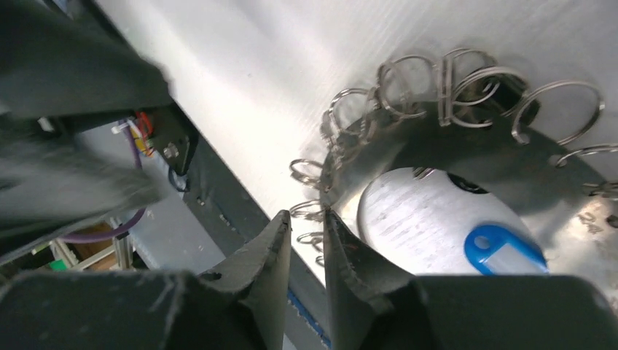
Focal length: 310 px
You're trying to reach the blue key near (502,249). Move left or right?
Right.

